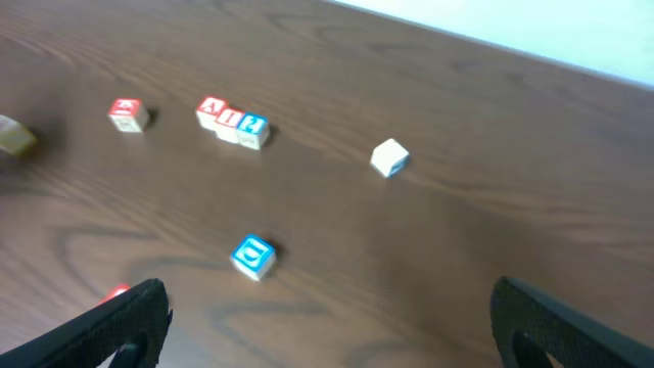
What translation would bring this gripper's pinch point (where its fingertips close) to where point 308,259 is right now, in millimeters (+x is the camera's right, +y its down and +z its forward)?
(-17, 46, 255)

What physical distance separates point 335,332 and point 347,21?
0.514 metres

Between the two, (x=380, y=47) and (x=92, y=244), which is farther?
(x=380, y=47)

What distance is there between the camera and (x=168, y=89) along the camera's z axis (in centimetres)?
47.6

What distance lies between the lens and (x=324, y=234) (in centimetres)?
36.6

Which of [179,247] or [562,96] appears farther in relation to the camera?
[562,96]

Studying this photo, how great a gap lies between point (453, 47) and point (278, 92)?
317mm

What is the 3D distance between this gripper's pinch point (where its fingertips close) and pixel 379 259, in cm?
27.0

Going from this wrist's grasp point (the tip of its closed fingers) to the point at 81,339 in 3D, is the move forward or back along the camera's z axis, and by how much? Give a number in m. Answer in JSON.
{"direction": "back", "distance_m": 0.029}

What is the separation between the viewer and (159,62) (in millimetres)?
505

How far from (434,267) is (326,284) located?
4.62 inches

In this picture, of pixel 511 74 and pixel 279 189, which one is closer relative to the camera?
pixel 279 189

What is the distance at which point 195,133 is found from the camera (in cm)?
43.4

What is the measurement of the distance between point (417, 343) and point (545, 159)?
12.05 inches

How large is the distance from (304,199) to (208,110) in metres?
0.166

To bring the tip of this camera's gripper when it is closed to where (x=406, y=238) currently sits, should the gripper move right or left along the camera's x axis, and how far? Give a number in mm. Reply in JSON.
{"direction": "right", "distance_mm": 92}

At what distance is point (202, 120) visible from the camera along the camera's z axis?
42.6 cm

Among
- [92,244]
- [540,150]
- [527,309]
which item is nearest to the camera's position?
[527,309]

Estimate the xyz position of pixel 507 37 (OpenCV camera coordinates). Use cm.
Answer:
(32.0, -25.3, 57.3)

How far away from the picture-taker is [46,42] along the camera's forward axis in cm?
51.7

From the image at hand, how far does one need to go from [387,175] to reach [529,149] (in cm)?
21.0

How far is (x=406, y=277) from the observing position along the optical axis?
0.344m

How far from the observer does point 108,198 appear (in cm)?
37.6

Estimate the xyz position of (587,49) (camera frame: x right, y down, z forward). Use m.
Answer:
(0.435, -0.220, 0.543)

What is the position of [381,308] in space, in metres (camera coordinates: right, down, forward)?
(0.057, 0.124, 0.326)

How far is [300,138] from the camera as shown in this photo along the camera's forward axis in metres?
0.439

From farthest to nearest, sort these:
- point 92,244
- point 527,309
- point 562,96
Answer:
point 562,96
point 92,244
point 527,309
